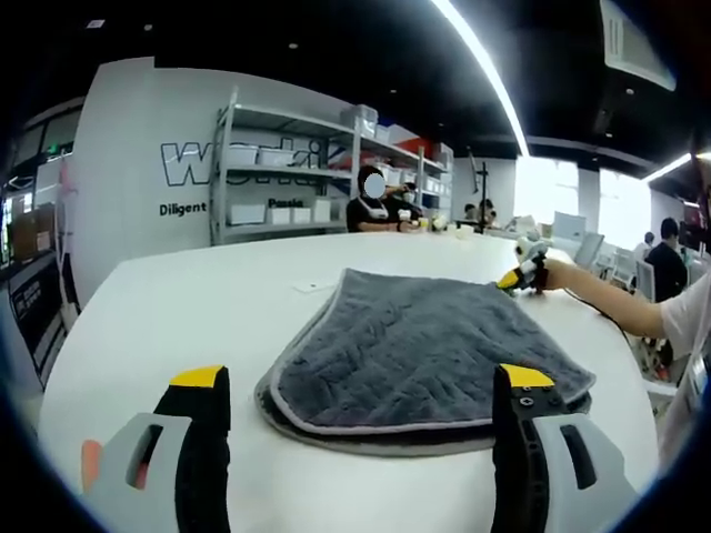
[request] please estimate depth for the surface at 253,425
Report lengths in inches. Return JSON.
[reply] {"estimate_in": 5.2}
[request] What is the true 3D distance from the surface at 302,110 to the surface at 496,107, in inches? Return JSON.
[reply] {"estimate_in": 115.8}
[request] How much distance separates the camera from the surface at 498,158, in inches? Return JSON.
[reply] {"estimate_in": 181.8}
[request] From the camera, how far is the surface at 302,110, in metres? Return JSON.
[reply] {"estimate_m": 2.477}
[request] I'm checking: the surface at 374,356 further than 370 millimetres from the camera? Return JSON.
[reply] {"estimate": false}
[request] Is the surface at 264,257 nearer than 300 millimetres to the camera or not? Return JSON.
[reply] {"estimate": false}
